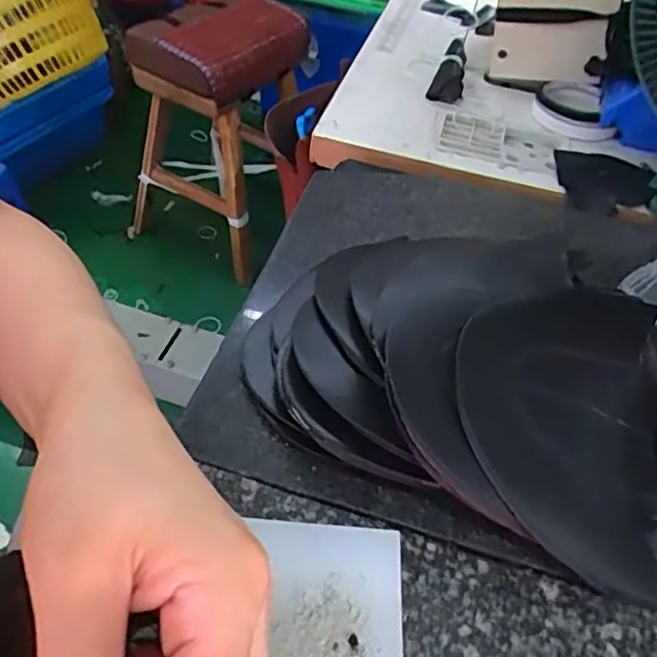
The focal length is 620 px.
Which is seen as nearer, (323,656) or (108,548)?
(108,548)

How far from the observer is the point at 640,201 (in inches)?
24.32

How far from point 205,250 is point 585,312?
4.447 feet

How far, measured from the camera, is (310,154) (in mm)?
704

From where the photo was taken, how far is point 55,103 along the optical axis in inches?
68.84

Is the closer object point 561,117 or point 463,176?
point 463,176

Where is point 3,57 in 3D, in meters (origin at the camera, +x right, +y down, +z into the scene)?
(-0.721, -0.602, 1.352)

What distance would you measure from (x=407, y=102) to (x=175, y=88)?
0.66 meters

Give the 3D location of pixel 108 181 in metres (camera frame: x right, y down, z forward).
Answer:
(-0.640, -0.428, 1.792)

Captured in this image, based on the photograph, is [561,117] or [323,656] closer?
[323,656]

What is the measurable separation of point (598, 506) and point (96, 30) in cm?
149.6

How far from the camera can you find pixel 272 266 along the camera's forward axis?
1.693ft

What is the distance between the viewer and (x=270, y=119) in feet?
2.65

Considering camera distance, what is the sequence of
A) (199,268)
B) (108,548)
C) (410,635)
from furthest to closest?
1. (199,268)
2. (410,635)
3. (108,548)

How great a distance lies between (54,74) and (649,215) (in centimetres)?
132.7

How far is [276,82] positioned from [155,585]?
1376 mm

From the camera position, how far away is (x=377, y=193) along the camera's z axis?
0.58 metres

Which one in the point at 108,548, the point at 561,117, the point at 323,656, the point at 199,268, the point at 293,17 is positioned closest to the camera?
the point at 108,548

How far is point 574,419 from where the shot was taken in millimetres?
381

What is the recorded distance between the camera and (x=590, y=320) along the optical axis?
412mm

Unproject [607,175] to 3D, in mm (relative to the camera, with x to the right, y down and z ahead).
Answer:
(295, -161, 651)

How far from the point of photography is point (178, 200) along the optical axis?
1686 millimetres

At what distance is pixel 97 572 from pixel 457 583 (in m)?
0.24
